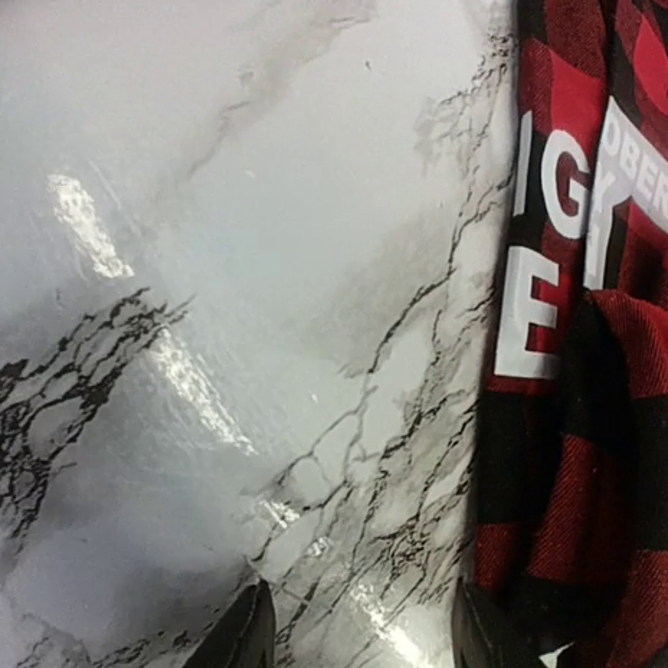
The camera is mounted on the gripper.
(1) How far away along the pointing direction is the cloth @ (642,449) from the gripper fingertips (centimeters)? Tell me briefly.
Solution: 2.4 centimeters from the fingertips.
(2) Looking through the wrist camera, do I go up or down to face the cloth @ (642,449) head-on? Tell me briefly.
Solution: Up in the wrist-cam view.
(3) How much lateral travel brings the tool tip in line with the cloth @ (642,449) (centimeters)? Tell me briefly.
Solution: My estimate is 7.0 centimeters to the right.
